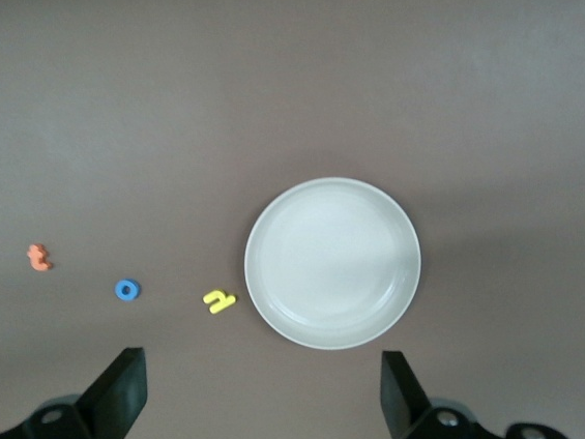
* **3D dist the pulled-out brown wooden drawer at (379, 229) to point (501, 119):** No pulled-out brown wooden drawer in this image
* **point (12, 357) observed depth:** 49 centimeters
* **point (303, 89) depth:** 44 centimeters
